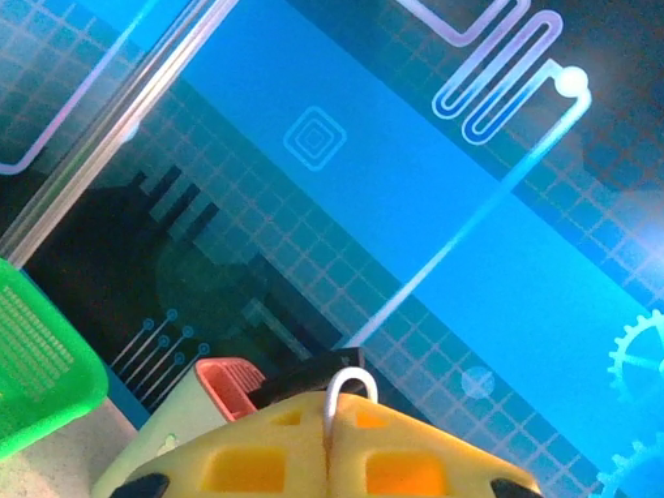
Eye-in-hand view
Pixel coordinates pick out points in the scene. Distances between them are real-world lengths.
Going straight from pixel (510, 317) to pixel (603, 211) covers 0.18 m.
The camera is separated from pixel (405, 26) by 0.70 m.
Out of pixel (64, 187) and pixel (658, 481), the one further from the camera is pixel (64, 187).
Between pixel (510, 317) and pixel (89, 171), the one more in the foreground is pixel (510, 317).
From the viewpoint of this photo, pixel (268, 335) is 0.75 m away.
